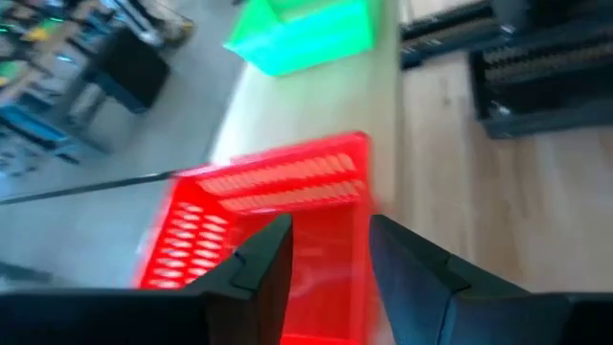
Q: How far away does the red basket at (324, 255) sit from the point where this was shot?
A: about 0.21 m
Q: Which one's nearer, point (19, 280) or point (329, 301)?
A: point (329, 301)
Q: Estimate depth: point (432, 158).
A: about 0.38 m
